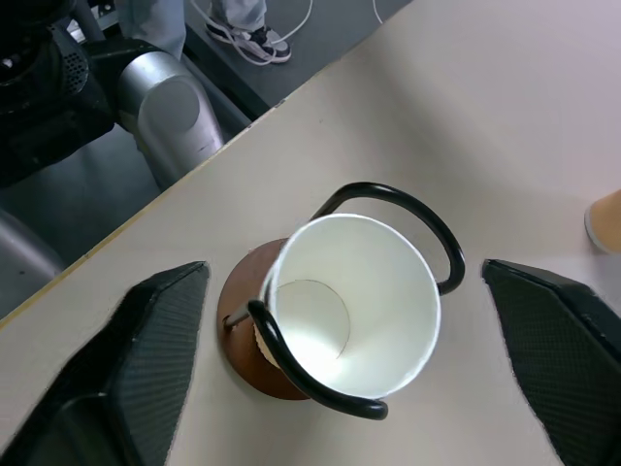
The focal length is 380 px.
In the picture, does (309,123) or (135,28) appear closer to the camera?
(309,123)

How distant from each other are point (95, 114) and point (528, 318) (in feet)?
1.29

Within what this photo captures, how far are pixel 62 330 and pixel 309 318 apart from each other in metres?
0.14

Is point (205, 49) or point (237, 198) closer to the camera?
point (237, 198)

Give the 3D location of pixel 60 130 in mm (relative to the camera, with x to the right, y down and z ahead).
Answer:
(-218, -91, 337)

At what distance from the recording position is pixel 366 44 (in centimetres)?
33.6

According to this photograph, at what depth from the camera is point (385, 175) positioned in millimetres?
306

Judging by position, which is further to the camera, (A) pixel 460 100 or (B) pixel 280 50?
(B) pixel 280 50

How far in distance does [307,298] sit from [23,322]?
0.17 m

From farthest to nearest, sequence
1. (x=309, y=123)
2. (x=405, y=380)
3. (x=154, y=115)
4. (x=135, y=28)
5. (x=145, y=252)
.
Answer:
(x=135, y=28) > (x=154, y=115) > (x=309, y=123) > (x=145, y=252) > (x=405, y=380)

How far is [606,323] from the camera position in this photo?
0.216 feet

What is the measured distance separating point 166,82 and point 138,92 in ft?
0.10

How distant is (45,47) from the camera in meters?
0.29

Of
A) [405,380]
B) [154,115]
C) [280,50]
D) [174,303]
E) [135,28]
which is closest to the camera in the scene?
[174,303]

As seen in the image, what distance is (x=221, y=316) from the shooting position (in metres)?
0.24

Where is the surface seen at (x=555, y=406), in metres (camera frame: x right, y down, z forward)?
(0.048, 0.033, 0.073)

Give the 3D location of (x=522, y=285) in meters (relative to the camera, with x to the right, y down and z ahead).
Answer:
(0.048, 0.012, 0.084)

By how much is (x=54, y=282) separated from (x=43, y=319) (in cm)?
2.1

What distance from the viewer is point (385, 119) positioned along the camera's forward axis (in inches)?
12.62

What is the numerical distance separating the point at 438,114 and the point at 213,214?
21.8cm

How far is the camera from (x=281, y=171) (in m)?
0.28

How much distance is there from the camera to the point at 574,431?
0.07 m

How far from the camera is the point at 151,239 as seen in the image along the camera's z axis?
24.3 centimetres
